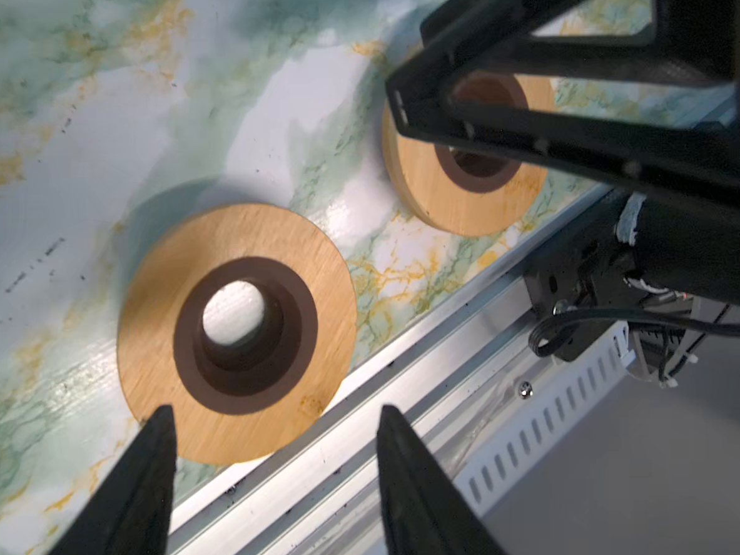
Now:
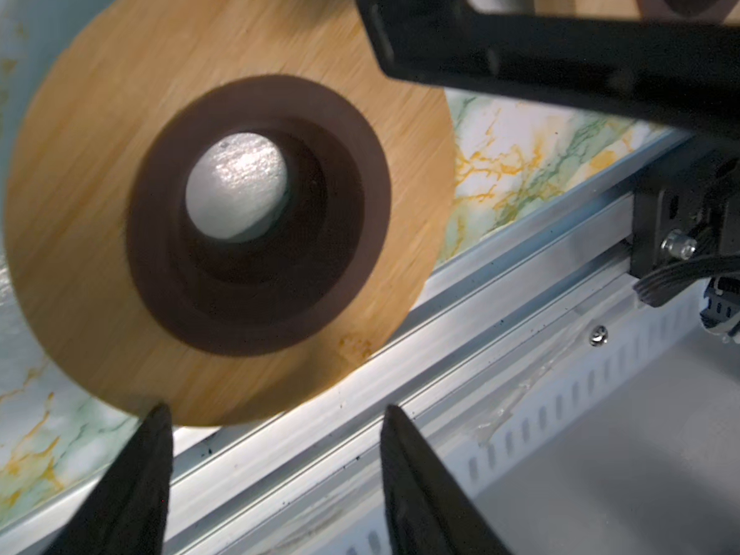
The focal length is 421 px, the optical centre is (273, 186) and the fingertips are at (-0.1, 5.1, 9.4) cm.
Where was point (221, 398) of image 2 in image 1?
[230, 445]
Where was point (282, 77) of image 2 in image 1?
[246, 257]
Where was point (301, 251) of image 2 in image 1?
[272, 348]
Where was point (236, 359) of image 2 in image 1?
[237, 417]
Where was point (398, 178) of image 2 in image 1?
[318, 299]
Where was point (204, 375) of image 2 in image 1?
[219, 428]
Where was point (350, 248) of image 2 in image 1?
[298, 342]
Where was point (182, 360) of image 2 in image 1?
[206, 419]
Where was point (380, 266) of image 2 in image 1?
[317, 352]
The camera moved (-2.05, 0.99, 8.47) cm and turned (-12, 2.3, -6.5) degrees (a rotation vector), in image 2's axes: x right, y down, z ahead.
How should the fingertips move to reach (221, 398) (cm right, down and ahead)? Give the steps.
In image 1: (230, 445)
Lens distortion: small, but non-square pixels can throw off triangulation
Depth ≈ 9.8 cm
Right of the camera ≈ -1.2 cm
Down from the camera ≈ 4.7 cm
Offset = (right, down, depth) − fingertips = (-1.2, 4.7, 9.8) − (-0.1, 5.1, 9.4) = (-1.1, -0.4, 0.4) cm
If I closed now, would that point be between the fingertips? maybe
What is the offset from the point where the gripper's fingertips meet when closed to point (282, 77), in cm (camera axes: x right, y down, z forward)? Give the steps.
In image 1: (246, 257)
Lens distortion: small, but non-square pixels can throw off triangulation
Depth ≈ 8.3 cm
Right of the camera = (x − centre x) × depth ÷ focal length = (282 − 273) × 8.3 ÷ 421 = 0.2 cm
Down from the camera = (y − centre y) × depth ÷ focal length = (77 − 186) × 8.3 ÷ 421 = -2.1 cm
Offset = (right, down, depth) − fingertips = (0.2, -2.1, 8.3) − (-0.1, 5.1, 9.4) = (0.3, -7.2, -1.1) cm
If I closed now, would that point be between the fingertips? no
